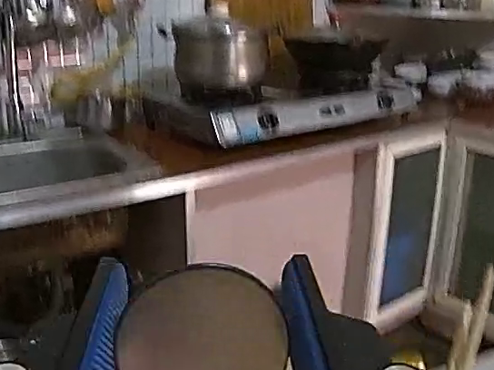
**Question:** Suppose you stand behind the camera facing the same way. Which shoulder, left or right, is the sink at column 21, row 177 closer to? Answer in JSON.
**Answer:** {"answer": "left"}

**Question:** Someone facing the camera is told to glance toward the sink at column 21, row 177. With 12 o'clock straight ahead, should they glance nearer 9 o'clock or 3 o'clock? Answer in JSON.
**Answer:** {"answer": "3 o'clock"}

